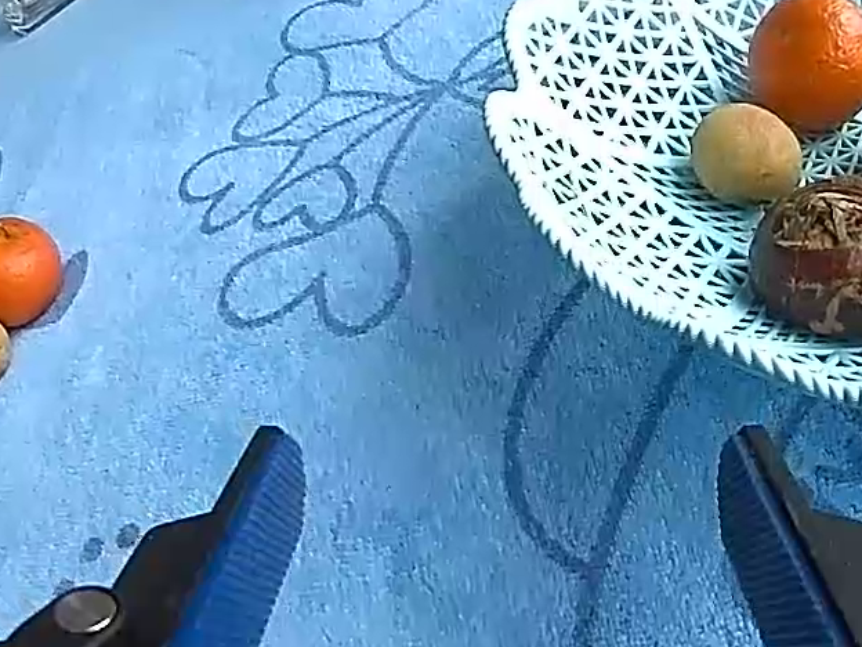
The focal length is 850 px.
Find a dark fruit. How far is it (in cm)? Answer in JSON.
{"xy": [839, 263], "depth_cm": 16.6}
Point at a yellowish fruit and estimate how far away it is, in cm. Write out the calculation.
Pixel: (746, 156)
Opposite edges: (691, 152), (800, 152)
Span in pixels = 800 − 691 = 109 px
True span ≈ 2.8 cm
Distance = focal length × true span ÷ span in pixels = 850 × 2.8 ÷ 109 = 21.8 cm
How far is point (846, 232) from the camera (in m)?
0.169
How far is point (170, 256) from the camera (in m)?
0.269
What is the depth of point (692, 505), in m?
0.160
